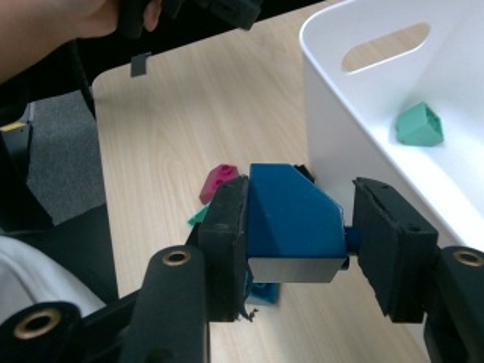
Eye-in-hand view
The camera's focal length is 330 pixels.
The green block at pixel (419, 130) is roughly 4.0 cm across.
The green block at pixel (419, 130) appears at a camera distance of 31.0 cm.
